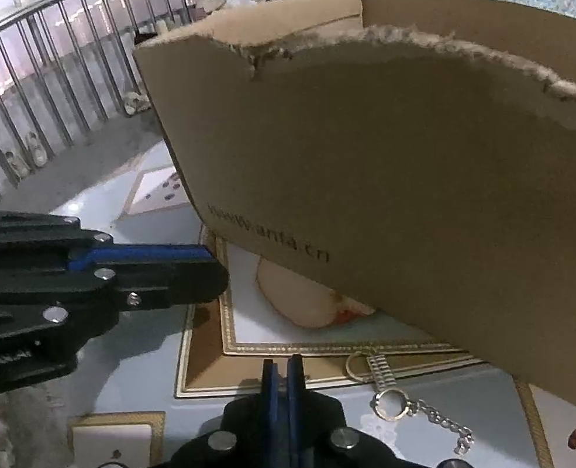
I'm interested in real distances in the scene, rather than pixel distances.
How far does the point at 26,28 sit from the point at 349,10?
233.6 centimetres

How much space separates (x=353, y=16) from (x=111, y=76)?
2365mm

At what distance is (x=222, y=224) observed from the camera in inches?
8.04

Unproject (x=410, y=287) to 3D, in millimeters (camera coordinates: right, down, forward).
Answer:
(50, 21, 138)

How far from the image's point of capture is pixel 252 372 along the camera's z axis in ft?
0.465

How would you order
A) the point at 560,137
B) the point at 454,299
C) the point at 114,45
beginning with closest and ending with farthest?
the point at 560,137 < the point at 454,299 < the point at 114,45

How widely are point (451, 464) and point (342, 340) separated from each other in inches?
3.40

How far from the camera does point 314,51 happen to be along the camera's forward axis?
0.322ft

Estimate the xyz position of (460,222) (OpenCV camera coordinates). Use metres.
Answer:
(0.054, -0.005, 0.103)

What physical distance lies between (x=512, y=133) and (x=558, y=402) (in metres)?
0.110

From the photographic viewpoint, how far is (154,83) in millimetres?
159

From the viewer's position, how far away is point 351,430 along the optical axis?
0.077 metres

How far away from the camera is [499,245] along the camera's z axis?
0.321 feet

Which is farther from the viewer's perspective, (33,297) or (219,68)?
(219,68)

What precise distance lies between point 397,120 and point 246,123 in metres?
0.064

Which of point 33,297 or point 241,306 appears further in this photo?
point 241,306

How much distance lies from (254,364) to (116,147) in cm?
190.8

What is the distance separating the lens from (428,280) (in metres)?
0.129

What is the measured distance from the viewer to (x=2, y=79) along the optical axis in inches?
60.61

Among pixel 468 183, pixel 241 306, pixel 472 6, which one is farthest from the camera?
pixel 472 6

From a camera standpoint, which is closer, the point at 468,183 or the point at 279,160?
the point at 468,183

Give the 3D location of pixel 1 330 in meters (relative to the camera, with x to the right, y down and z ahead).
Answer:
(-0.073, 0.021, 0.067)

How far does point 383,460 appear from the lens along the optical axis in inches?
2.59
